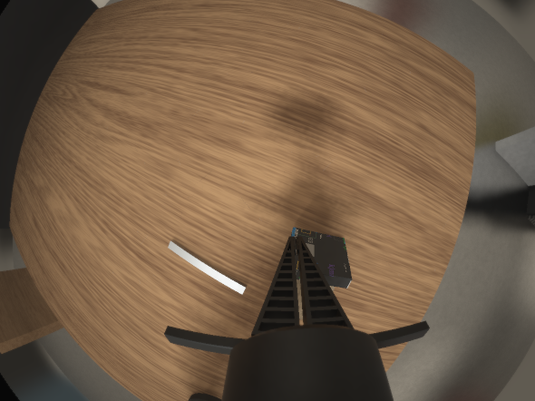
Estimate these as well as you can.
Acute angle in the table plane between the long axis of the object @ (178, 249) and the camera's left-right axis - 28 deg
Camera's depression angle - 83 deg
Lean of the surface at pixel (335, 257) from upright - 26 deg
